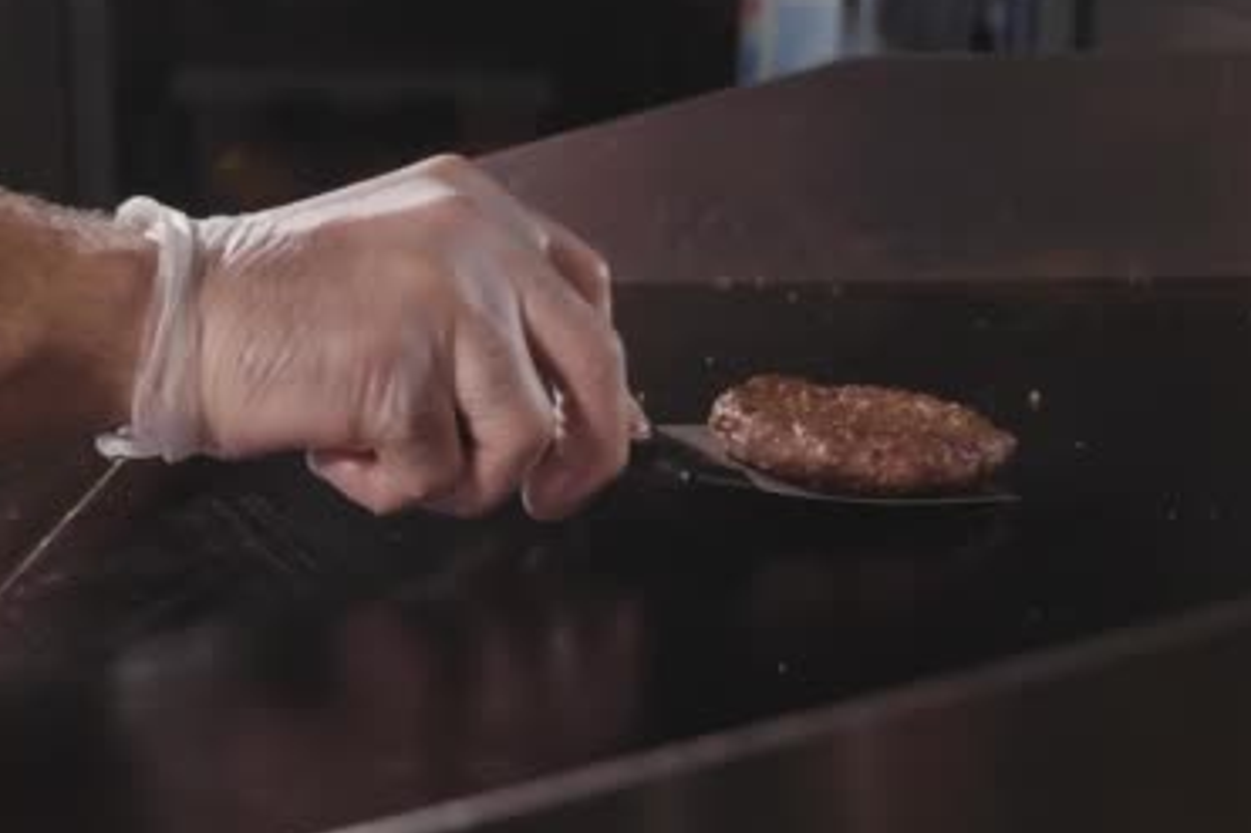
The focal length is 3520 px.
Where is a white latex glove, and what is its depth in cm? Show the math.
Position in the image: (392, 342)
Edges: (156, 315), (622, 376)
Apparent size = √((622 - 156)² + (376 - 315)²) = 470 px
Actual size ≈ 15.2 cm
Depth = focal length × actual size / apparent size = 3520 × 15.2 / 470 = 113.8 cm
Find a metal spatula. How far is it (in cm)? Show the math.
Position in the image: (730, 473)
Edges: (632, 450), (1016, 500)
Apparent size = √((1016 - 632)² + (500 - 450)²) = 387 px
Actual size ≈ 14.2 cm
Depth = focal length × actual size / apparent size = 3520 × 14.2 / 387 = 129.2 cm
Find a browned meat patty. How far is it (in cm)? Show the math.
Position in the image: (858, 436)
Edges: (709, 419), (1013, 453)
Apparent size = √((1013 - 709)² + (453 - 419)²) = 306 px
Actual size ≈ 10.8 cm
Depth = focal length × actual size / apparent size = 3520 × 10.8 / 306 = 124.2 cm
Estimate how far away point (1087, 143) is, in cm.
173.8
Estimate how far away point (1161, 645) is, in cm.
105.4
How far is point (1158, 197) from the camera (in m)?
1.74
